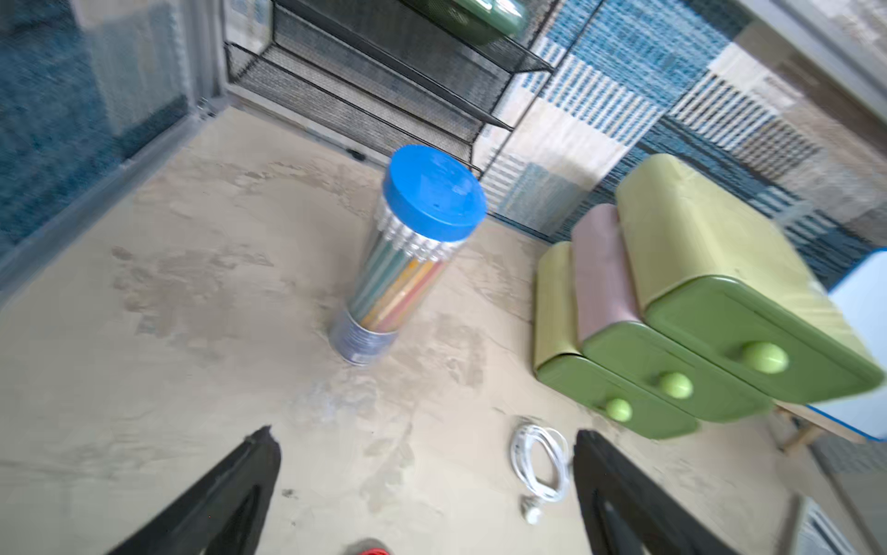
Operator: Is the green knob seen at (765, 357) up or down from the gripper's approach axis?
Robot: down
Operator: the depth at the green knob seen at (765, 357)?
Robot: 262 mm
